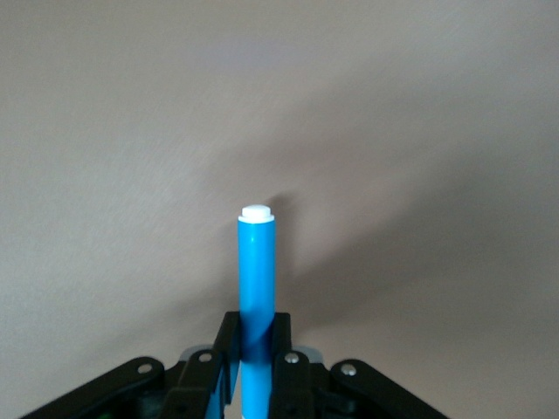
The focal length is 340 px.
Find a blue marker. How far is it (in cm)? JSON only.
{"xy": [257, 224], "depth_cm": 13.6}
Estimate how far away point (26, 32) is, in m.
0.17
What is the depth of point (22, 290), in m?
0.18
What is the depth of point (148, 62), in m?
0.16
